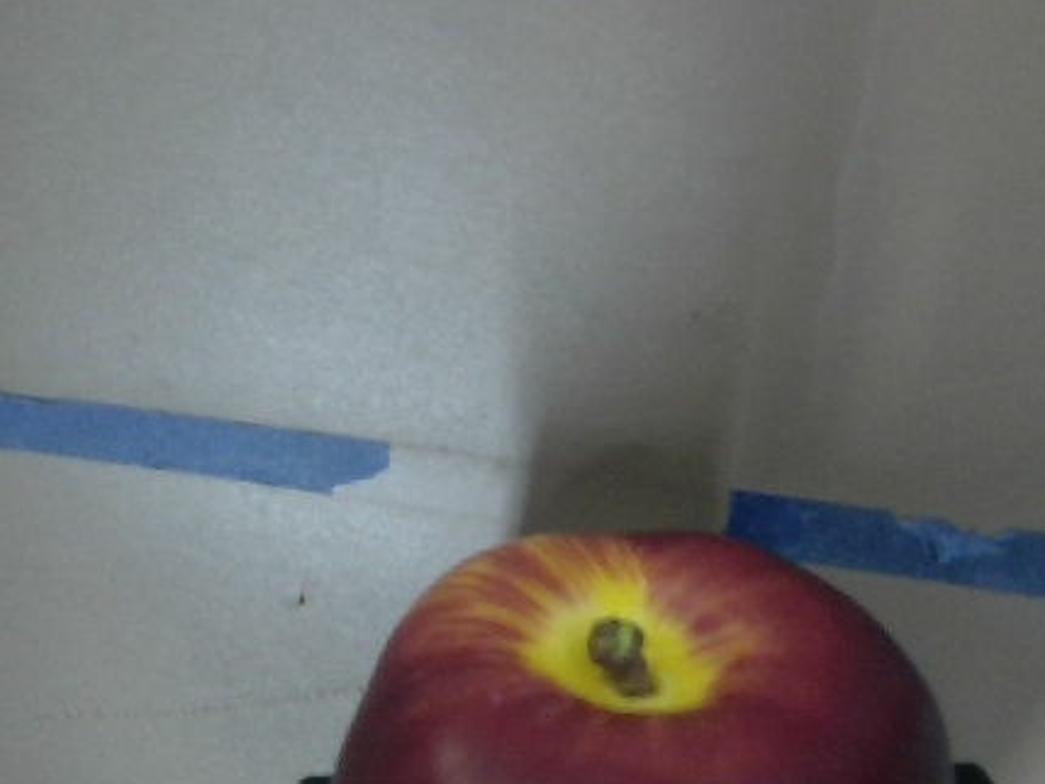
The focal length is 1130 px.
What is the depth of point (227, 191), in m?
0.161
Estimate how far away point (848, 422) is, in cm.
15.7
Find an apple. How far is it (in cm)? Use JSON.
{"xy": [639, 765], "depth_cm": 11.1}
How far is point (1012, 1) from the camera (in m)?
0.136
